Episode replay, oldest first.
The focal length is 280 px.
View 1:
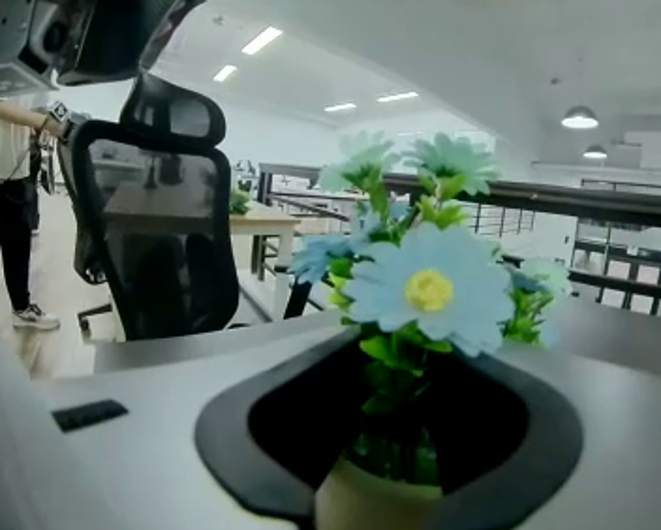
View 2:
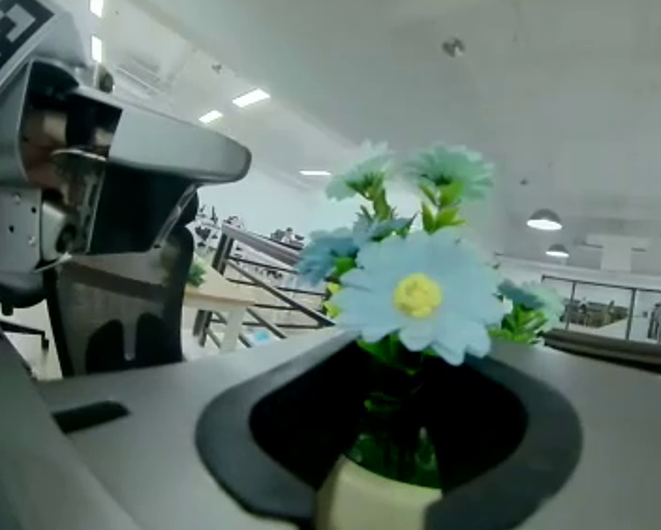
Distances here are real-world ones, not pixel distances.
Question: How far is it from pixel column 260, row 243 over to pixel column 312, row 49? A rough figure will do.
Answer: The distance is about 1.8 m.

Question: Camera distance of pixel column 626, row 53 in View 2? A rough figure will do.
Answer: Roughly 1.2 m.

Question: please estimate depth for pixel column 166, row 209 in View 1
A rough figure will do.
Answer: Close to 0.7 m.

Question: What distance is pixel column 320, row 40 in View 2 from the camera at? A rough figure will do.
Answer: Depth: 2.0 m.

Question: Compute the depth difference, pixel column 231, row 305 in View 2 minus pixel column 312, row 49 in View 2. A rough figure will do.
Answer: That's about -0.8 m.

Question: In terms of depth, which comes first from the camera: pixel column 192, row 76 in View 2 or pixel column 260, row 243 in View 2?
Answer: Pixel column 260, row 243 in View 2 is the nearer one.

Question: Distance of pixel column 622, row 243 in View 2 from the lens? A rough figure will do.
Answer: Depth: 3.8 m.

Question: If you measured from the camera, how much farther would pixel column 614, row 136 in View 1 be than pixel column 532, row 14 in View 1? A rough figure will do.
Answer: That's about 1.6 m.

